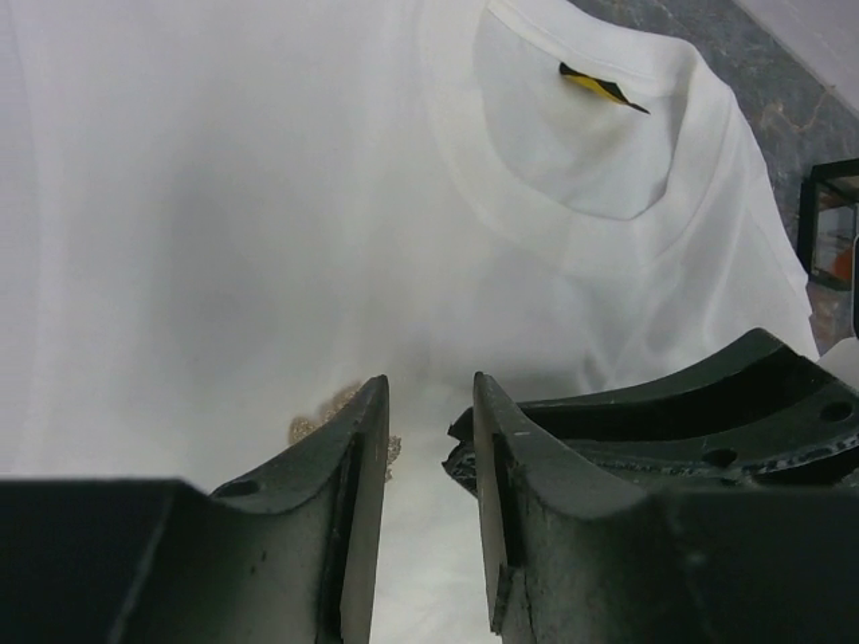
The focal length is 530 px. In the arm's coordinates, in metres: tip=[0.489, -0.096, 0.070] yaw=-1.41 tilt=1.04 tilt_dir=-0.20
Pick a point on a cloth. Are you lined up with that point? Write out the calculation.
Cloth: pixel (275, 201)
Spot straight below the gripper: (359, 382)
Error right in the image: about -0.032 m
Error up in the image: about 0.062 m
Image right, in the arm's axes = (cos(yaw), sin(yaw)) = (cos(-1.41), sin(-1.41)) = (0.160, -0.987)
Image up, in the arm's axes = (-sin(yaw), cos(yaw)) = (0.987, 0.160)
Move = error right * image right + error up * image up = -0.032 * (0.160, -0.987) + 0.062 * (0.987, 0.160) = (0.056, 0.042) m
New position = tip + move = (0.489, -0.096) + (0.056, 0.042) = (0.545, -0.054) m
Length of the move = sqrt(0.056^2 + 0.042^2) = 0.070 m
Lined up (within 0.02 m)? 0.070 >= 0.02, so no
